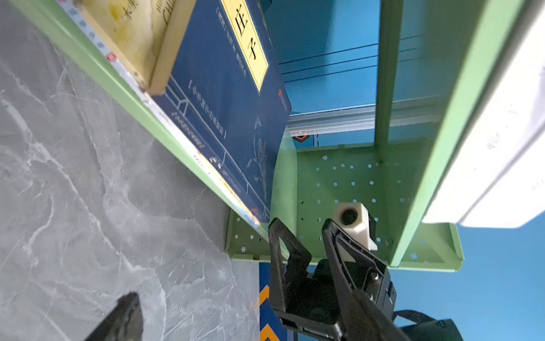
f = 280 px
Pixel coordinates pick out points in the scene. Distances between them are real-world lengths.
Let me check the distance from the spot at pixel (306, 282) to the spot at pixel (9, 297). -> 0.251 meters
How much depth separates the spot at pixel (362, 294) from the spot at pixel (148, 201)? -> 0.226 meters
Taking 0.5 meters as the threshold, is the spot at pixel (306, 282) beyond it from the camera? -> nope
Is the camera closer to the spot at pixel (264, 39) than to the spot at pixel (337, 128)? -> yep
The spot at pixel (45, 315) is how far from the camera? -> 0.209 meters
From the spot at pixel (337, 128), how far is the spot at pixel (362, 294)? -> 0.691 meters
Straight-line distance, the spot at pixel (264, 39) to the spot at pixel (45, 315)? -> 0.274 meters
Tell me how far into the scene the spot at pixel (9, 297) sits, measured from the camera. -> 0.186 meters
